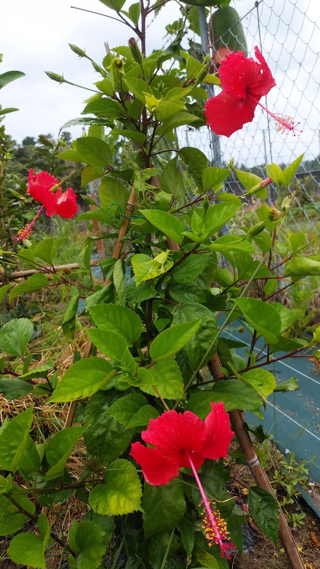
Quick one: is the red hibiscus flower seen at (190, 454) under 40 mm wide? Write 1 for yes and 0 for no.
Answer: 0
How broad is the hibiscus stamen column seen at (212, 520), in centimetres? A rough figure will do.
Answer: About 2 cm
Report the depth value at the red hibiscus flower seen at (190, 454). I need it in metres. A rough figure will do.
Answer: About 0.41 m
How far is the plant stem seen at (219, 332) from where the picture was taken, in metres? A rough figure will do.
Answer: About 0.49 m
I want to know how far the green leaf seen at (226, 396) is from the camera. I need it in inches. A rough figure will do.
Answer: About 20 in
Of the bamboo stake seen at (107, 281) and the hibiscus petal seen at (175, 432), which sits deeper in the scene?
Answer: The bamboo stake
